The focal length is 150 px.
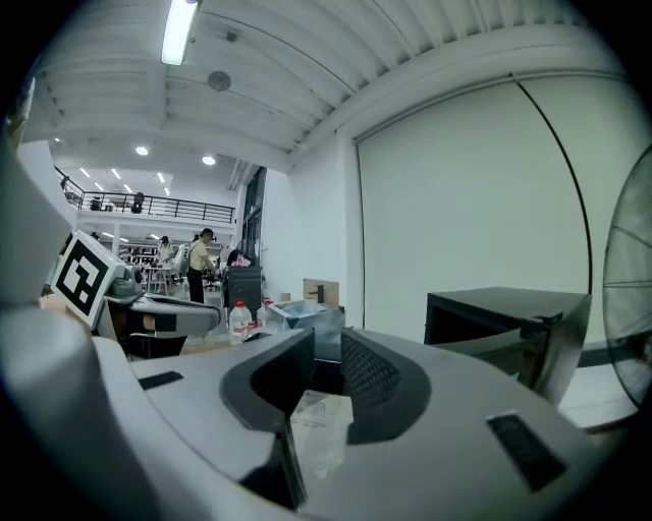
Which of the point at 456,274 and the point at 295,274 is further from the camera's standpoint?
the point at 295,274

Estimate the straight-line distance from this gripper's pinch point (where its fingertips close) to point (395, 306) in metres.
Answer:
1.286

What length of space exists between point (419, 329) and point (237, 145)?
3112 mm

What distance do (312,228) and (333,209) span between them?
38.3 cm

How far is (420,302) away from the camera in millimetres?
1047

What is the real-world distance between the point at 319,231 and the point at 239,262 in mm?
1372

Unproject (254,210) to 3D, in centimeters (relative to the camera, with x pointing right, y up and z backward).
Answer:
(-248.5, 147.5, -472.3)

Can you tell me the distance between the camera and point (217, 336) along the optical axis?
5.244ft

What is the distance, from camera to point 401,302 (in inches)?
45.56

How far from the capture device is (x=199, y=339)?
4.665ft

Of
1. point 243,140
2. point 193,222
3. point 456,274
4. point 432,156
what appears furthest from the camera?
point 193,222

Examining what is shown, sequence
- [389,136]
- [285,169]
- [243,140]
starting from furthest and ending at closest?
[285,169] > [243,140] > [389,136]

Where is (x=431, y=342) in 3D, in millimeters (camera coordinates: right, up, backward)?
(332, -286, -406)

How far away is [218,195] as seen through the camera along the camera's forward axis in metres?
5.406

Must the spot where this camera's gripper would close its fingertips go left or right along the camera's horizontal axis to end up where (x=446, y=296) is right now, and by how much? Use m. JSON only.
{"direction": "right", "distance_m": 0.361}

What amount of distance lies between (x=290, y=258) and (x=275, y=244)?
62.2cm

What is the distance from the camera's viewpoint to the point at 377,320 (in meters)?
1.312

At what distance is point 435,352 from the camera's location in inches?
2.57

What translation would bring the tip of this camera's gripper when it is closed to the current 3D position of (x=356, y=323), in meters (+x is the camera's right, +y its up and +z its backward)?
(0.259, -0.590, -1.252)

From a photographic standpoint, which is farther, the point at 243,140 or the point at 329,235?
the point at 243,140

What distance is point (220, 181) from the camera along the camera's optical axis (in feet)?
17.782

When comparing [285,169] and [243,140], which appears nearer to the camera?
[243,140]

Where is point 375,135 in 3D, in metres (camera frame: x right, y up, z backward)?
(0.499, 1.280, -1.383)

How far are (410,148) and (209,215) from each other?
22.899ft

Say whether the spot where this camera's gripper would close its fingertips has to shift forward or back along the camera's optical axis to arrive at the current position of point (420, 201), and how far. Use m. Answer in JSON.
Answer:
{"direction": "forward", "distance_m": 0.968}

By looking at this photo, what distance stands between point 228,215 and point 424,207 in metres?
6.966

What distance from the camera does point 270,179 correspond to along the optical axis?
3.049 metres
